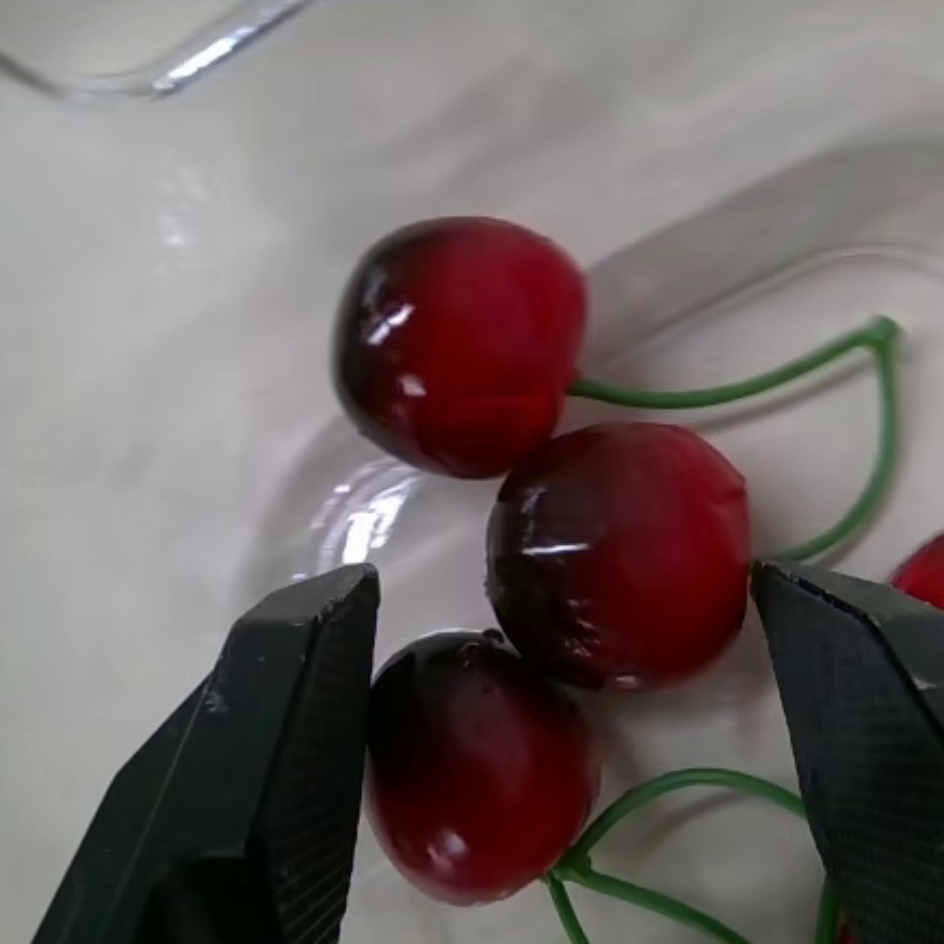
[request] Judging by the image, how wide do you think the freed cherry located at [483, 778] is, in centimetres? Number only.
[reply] 3.0
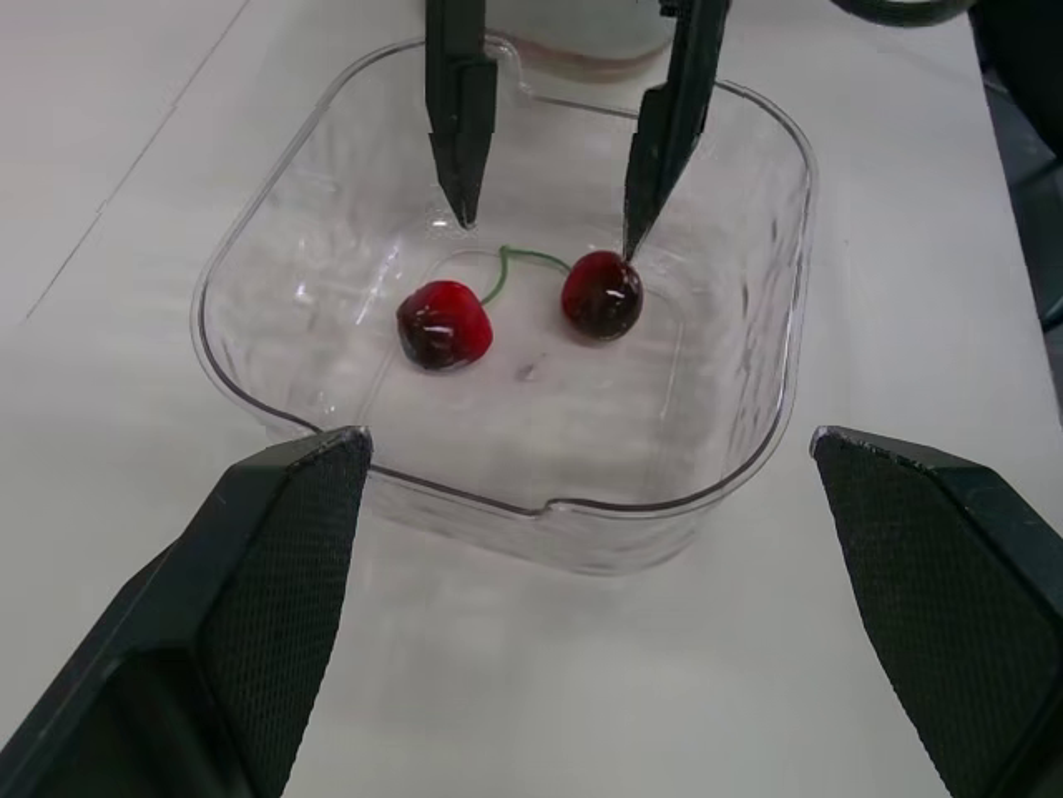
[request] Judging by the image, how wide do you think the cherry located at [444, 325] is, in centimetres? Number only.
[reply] 3.2
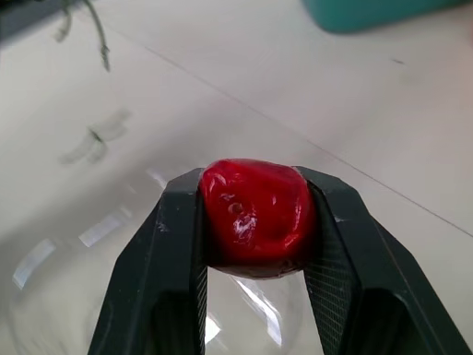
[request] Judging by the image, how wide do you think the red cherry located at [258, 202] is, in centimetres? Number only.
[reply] 2.2
